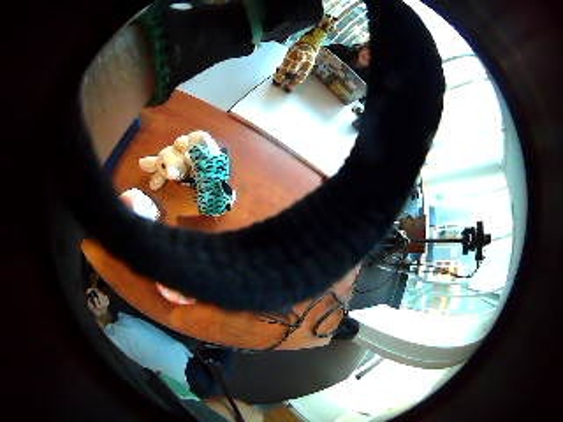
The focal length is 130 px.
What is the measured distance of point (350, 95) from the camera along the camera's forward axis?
0.531 meters

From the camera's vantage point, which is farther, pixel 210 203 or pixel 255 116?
pixel 255 116

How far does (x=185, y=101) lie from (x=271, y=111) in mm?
288

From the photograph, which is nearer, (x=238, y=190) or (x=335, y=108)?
(x=238, y=190)

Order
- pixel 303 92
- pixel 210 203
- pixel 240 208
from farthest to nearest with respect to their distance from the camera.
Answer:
pixel 303 92
pixel 240 208
pixel 210 203

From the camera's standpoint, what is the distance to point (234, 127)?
34.3cm

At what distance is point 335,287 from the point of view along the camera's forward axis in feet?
1.355

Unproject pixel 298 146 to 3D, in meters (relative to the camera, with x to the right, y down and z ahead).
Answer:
(0.040, -0.185, 0.412)

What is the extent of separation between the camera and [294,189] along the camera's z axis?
403mm

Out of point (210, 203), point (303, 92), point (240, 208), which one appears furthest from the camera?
point (303, 92)

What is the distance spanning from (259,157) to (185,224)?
259mm

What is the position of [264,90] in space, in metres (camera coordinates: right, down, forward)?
(-0.078, -0.417, 0.391)

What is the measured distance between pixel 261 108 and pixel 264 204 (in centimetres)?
31.9

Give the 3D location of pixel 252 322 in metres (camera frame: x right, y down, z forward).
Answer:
(-0.095, 0.343, 0.289)

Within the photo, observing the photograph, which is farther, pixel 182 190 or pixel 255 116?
pixel 255 116

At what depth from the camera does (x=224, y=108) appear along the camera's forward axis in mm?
334

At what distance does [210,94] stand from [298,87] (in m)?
0.379

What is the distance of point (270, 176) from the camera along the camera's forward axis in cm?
37.1

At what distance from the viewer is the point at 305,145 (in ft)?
1.398

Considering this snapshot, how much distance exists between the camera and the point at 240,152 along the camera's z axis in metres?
0.340

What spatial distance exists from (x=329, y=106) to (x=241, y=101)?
0.435m

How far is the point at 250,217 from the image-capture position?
12.86 inches

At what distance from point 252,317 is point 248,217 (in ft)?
0.946
